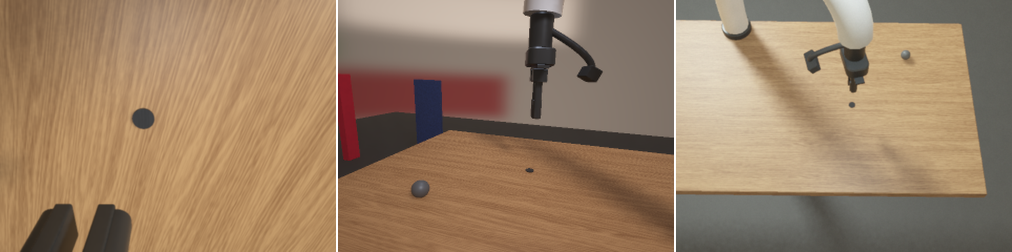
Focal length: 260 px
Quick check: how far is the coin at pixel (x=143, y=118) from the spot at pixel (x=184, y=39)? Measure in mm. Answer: 72 mm
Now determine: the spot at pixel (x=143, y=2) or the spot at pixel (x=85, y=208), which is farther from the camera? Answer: the spot at pixel (x=85, y=208)
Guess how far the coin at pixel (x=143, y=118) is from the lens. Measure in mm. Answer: 219 mm
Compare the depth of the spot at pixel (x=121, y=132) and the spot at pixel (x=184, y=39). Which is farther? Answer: the spot at pixel (x=121, y=132)
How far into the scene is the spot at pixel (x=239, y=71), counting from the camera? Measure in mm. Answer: 203 mm
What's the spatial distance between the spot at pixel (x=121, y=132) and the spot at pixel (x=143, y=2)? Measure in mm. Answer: 107 mm
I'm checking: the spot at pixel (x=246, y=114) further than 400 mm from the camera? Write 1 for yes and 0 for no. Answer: 0
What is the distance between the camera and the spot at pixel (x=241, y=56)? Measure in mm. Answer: 198 mm
